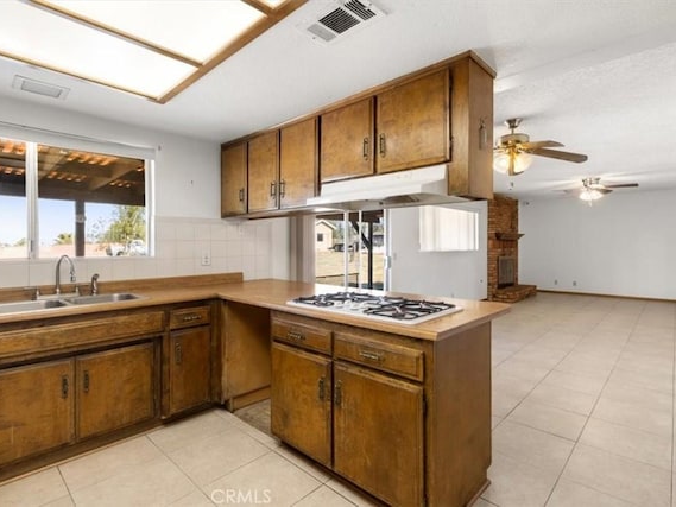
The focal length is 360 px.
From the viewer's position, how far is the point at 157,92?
7.88 ft

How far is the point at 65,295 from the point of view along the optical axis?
8.56 ft

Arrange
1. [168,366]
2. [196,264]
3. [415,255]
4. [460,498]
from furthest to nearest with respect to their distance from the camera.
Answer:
[415,255] > [196,264] > [168,366] > [460,498]

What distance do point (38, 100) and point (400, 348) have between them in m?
2.87

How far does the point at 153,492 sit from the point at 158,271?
173cm

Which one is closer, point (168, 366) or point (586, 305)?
point (168, 366)

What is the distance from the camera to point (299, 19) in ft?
5.11

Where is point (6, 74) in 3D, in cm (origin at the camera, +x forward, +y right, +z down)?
(212, -188, -102)

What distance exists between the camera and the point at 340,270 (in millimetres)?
5711

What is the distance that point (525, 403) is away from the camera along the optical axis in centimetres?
282

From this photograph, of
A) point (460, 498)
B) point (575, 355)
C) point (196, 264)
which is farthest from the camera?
point (575, 355)

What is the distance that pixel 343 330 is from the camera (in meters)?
1.81

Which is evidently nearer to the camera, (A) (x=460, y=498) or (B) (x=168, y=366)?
(A) (x=460, y=498)

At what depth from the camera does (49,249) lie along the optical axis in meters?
2.66

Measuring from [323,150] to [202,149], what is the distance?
1.47 meters

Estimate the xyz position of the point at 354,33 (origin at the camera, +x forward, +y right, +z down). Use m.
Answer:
(1.66, 0.08, -1.02)

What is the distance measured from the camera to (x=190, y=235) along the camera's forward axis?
3304 millimetres

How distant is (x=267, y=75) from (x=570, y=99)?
7.74ft

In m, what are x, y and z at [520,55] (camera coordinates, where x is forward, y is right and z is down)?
(1.79, 0.94, -1.02)

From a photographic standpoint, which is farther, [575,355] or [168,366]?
[575,355]

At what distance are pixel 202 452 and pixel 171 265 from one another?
159 centimetres

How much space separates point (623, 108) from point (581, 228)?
6.39 metres

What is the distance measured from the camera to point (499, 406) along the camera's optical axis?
2781 millimetres
